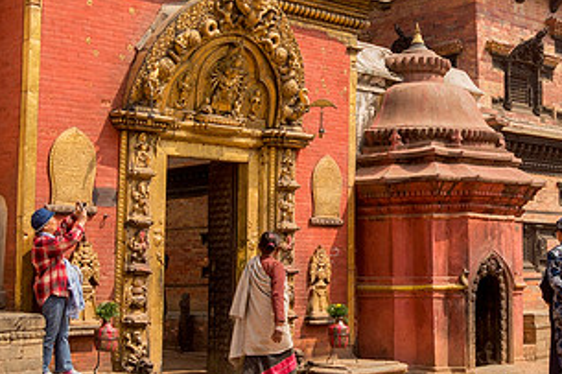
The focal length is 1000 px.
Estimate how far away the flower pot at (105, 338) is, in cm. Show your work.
Opposite edges: (106, 321), (106, 352)
Physical span ~ 32.4 cm
Apparent span = 352 - 321 = 31 px
Depth = focal length * physical span / apparent span = 1000 * 32.4 / 31 = 1045.2 cm
